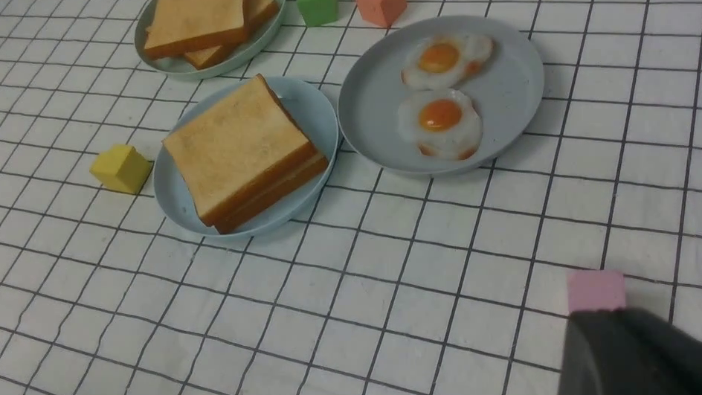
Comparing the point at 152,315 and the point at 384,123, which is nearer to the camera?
the point at 152,315

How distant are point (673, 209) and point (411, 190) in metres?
0.202

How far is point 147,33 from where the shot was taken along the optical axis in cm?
77.9

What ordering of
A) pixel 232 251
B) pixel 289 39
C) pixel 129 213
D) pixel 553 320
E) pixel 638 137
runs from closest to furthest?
pixel 553 320 < pixel 638 137 < pixel 232 251 < pixel 129 213 < pixel 289 39

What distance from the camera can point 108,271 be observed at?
62.2cm

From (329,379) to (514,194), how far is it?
0.208 m

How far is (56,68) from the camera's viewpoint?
826 millimetres

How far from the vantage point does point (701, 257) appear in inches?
18.92

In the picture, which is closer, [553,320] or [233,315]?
[553,320]

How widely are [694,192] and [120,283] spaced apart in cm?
48.4

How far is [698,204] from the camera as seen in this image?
503mm

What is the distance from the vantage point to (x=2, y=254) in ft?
2.213

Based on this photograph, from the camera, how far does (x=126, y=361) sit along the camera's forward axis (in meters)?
0.561

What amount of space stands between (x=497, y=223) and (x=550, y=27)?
0.220 meters

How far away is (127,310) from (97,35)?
412mm

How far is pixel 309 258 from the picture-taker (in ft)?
1.868

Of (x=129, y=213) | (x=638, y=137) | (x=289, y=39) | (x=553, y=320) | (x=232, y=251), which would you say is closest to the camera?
(x=553, y=320)

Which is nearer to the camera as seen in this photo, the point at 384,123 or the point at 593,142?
the point at 593,142

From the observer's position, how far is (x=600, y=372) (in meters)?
0.092

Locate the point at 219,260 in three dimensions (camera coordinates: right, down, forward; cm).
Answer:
(-11.6, 5.6, 59.4)

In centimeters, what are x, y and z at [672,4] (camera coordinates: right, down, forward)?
(29.0, -17.4, 61.6)

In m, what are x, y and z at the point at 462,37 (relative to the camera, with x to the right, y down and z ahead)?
(0.107, -0.153, 0.649)

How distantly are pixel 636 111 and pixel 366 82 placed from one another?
0.800 feet
